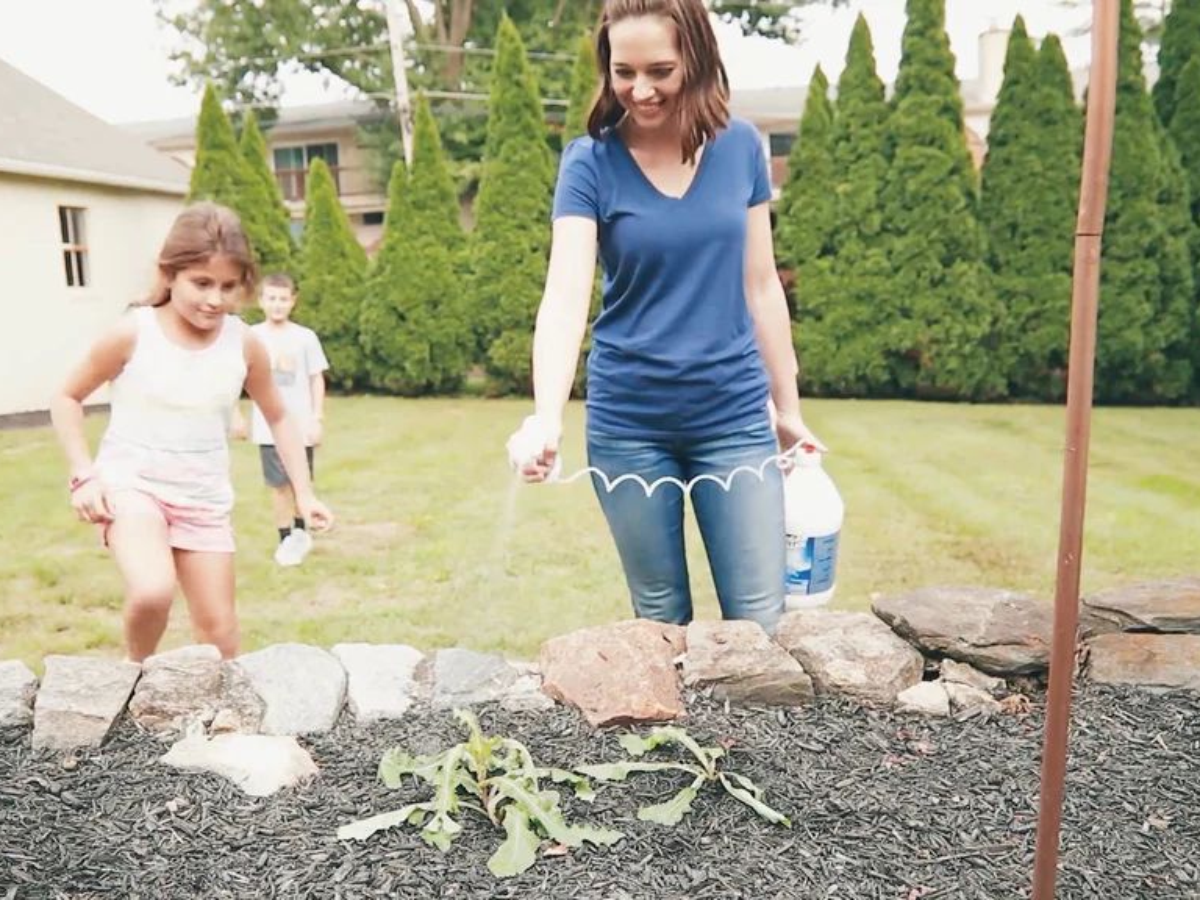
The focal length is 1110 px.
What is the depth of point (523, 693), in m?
2.43
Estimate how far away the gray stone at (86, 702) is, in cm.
232.0
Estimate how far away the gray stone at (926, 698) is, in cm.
240.2
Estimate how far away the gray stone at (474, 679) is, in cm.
254.1
